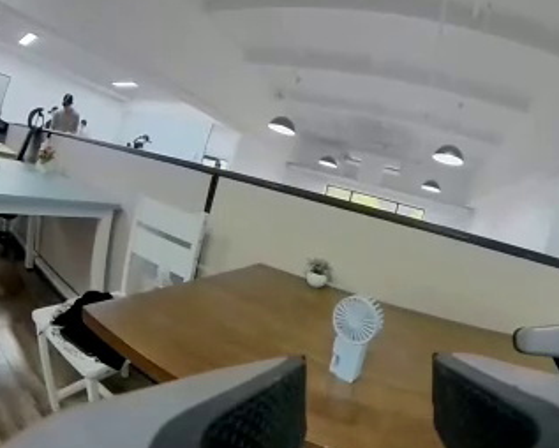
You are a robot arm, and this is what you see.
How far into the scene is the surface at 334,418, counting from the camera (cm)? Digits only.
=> 28.1
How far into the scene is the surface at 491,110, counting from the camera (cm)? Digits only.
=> 329.8
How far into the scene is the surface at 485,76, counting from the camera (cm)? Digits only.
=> 277.5
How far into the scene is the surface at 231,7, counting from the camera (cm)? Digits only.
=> 359.6
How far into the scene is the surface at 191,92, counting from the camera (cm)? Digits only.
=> 443.4
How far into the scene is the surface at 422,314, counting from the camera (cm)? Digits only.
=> 68.8
